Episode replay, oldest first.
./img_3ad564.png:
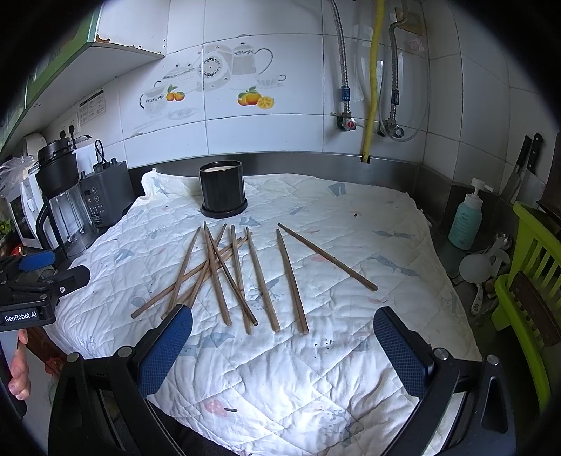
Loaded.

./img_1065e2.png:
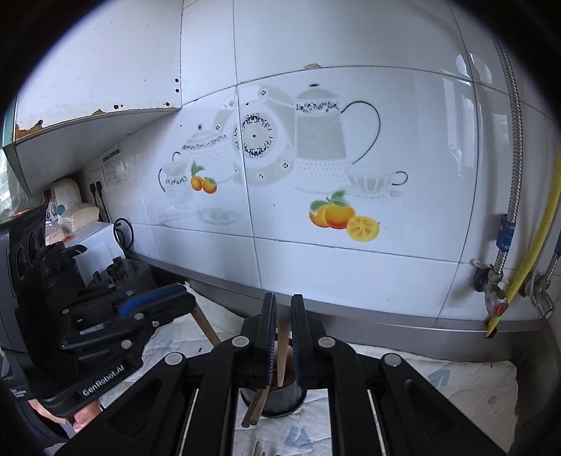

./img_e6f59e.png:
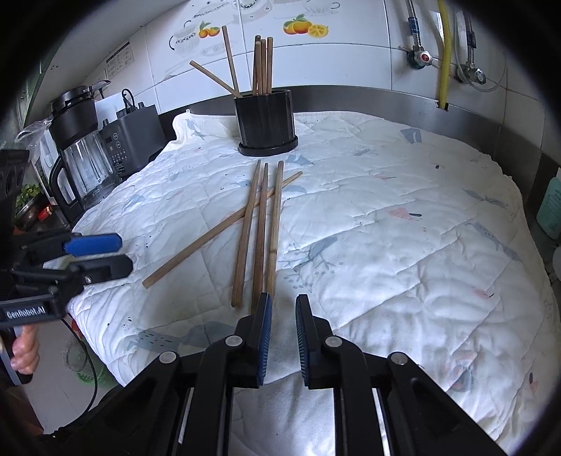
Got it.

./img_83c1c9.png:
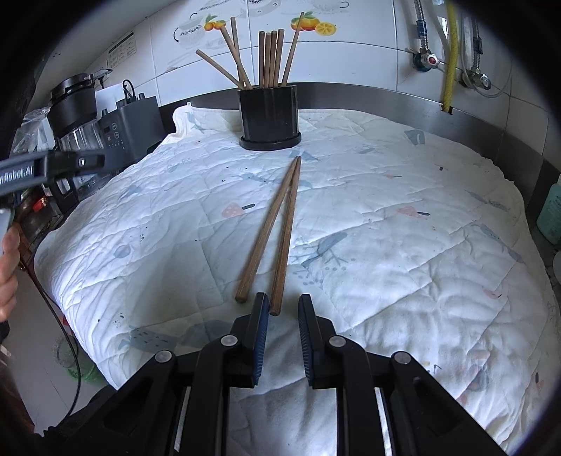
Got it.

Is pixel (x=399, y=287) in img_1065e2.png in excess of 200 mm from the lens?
yes
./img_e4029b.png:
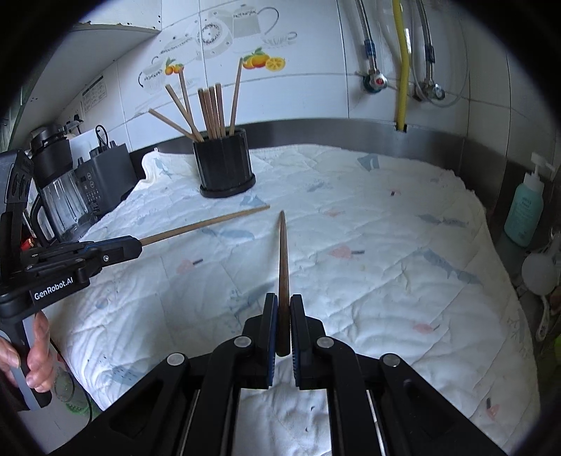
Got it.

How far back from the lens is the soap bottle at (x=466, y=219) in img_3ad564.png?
The estimated depth of the soap bottle at (x=466, y=219) in img_3ad564.png from the camera is 339 mm.
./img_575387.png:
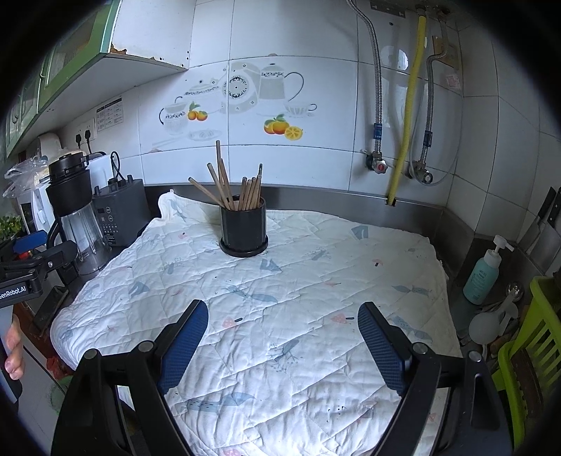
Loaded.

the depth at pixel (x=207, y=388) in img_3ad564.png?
From the lens, pixel (x=207, y=388) in img_3ad564.png is about 175 mm away.
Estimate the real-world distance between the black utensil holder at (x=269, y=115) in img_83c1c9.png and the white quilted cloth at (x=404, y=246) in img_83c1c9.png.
The straight-line distance between the black utensil holder at (x=269, y=115) in img_83c1c9.png and the white quilted cloth at (x=404, y=246) in img_83c1c9.png is 283 mm.
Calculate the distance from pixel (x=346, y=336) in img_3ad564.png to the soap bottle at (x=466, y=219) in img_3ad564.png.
The straight-line distance between pixel (x=346, y=336) in img_3ad564.png and the soap bottle at (x=466, y=219) in img_3ad564.png is 383 mm.
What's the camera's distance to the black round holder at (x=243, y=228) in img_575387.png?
The camera's distance to the black round holder at (x=243, y=228) in img_575387.png comes out to 443 mm.
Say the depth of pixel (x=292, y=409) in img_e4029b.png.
The depth of pixel (x=292, y=409) in img_e4029b.png is 106 mm.
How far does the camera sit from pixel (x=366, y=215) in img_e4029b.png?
The range from the camera to pixel (x=366, y=215) in img_e4029b.png is 285 mm.
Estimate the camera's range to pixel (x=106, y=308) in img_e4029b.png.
Judging by eye, pixel (x=106, y=308) in img_e4029b.png is 180 mm from the camera.
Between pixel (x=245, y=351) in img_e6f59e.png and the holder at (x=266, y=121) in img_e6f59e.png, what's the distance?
Straight-line distance, pixel (x=245, y=351) in img_e6f59e.png to the holder at (x=266, y=121) in img_e6f59e.png: 343 mm.
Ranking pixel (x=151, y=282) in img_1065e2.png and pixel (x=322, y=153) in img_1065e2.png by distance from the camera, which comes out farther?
Of pixel (x=151, y=282) in img_1065e2.png and pixel (x=322, y=153) in img_1065e2.png, the more distant from the viewpoint is pixel (x=151, y=282) in img_1065e2.png.
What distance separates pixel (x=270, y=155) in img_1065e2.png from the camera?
Pixel (x=270, y=155) in img_1065e2.png lies at roughly 287 mm from the camera.
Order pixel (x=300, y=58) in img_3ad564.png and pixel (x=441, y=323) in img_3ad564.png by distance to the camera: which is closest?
The nearer to the camera, of pixel (x=300, y=58) in img_3ad564.png and pixel (x=441, y=323) in img_3ad564.png, is pixel (x=441, y=323) in img_3ad564.png.
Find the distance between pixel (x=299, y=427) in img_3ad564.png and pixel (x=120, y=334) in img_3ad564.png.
The actual distance between pixel (x=299, y=427) in img_3ad564.png and pixel (x=120, y=334) in img_3ad564.png is close to 248 mm.
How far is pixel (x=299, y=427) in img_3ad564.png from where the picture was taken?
Pixel (x=299, y=427) in img_3ad564.png appears at a camera distance of 158 mm.
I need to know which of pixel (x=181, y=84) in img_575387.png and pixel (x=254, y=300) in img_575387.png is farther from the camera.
Checking pixel (x=181, y=84) in img_575387.png against pixel (x=254, y=300) in img_575387.png, the farther from the camera turns out to be pixel (x=181, y=84) in img_575387.png.
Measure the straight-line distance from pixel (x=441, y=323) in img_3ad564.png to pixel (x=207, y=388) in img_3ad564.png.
distance from pixel (x=441, y=323) in img_3ad564.png to pixel (x=207, y=388) in img_3ad564.png is roughly 299 mm
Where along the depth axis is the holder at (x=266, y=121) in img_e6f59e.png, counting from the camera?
The holder at (x=266, y=121) in img_e6f59e.png lies at roughly 317 mm from the camera.
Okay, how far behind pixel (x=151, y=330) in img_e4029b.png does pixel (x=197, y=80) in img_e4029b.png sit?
The depth offset of pixel (x=197, y=80) in img_e4029b.png relative to pixel (x=151, y=330) in img_e4029b.png is 235 mm.
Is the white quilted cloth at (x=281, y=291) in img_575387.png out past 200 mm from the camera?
yes
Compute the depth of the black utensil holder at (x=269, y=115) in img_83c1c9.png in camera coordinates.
Looking through the camera, the black utensil holder at (x=269, y=115) in img_83c1c9.png is about 305 mm away.
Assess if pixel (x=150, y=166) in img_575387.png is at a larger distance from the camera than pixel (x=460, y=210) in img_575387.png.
yes
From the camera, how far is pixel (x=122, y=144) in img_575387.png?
Pixel (x=122, y=144) in img_575387.png has a depth from the camera of 547 mm.
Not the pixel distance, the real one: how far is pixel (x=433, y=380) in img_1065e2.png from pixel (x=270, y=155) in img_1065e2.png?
A straight line from pixel (x=433, y=380) in img_1065e2.png to pixel (x=270, y=155) in img_1065e2.png would be 459 mm long.
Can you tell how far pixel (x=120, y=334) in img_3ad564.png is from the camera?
Pixel (x=120, y=334) in img_3ad564.png sits 209 mm from the camera.
